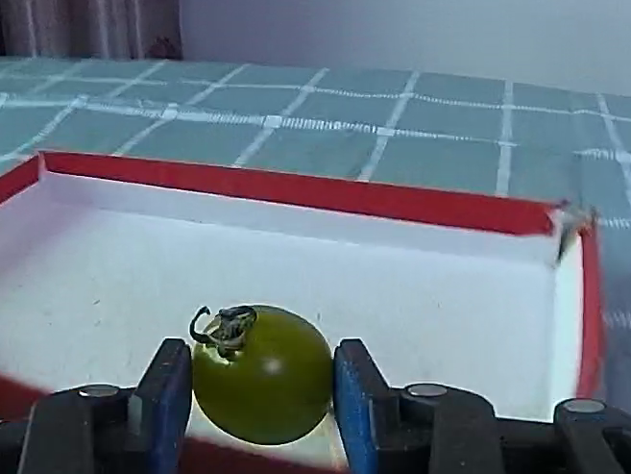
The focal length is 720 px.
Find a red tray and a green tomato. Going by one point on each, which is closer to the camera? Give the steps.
Red tray: at (592, 314), depth ~ 26.5 cm
Green tomato: at (265, 386), depth ~ 13.1 cm
Compare the depths: 13.1 < 26.5
Closer: green tomato
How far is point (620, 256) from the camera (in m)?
0.36
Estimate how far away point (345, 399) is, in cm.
11.9
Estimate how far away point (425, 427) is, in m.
0.09
